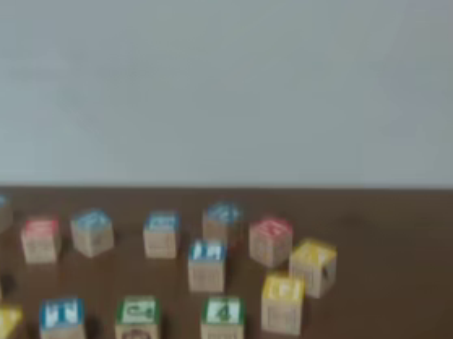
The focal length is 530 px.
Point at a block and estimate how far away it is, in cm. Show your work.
Pixel: (224, 307)
Edge pixels: (202, 328), (244, 328)
Size in the image = 244 − 202 = 42 px
Physical size ≈ 3.0 cm
Distance = focal length × physical size ÷ size in the image = 530 × 3.0 ÷ 42 = 37.9 cm
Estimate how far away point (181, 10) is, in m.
0.564
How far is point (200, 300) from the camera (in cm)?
44.0
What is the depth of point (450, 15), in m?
0.545
